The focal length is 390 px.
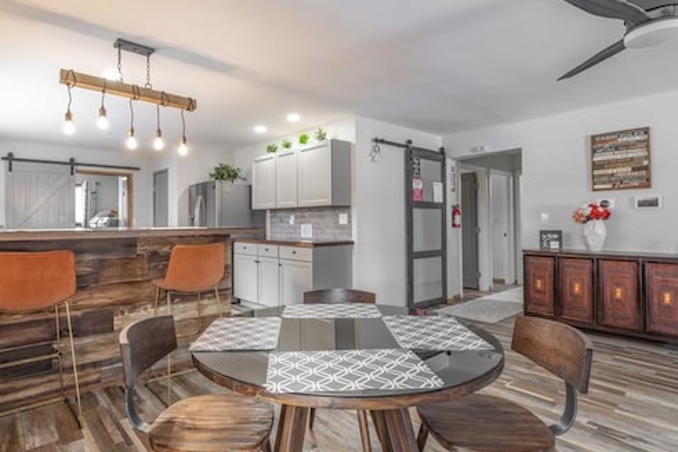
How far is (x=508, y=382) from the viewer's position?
9.79 ft

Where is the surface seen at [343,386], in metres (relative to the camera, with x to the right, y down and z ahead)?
(0.01, 0.42, 1.03)

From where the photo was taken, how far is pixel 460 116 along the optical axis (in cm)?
494

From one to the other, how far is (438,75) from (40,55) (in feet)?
10.5

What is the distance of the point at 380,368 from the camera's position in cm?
116

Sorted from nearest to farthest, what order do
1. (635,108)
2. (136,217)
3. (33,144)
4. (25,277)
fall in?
(25,277)
(635,108)
(33,144)
(136,217)

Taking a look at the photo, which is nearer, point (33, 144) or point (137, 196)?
point (33, 144)

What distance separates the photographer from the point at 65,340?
2486mm

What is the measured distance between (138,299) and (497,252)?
6.74 metres

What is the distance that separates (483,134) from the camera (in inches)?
219

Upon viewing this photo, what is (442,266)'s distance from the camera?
5819 mm

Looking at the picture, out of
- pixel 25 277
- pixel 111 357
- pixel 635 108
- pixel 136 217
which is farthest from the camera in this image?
pixel 136 217

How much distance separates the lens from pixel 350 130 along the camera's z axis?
4.86m

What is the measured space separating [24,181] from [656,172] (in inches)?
316

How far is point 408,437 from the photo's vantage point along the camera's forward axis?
1304 millimetres

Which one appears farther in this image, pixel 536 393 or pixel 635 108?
pixel 635 108

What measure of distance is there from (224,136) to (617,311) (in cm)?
515

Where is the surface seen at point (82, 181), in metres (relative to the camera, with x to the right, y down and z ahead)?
(-5.59, -0.96, 8.00)

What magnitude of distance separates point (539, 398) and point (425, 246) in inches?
118

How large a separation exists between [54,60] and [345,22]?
229 centimetres

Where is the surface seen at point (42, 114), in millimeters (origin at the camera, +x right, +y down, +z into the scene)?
(-3444, -1295, 4239)

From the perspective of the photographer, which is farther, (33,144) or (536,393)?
(33,144)

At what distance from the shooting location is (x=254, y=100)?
13.3ft
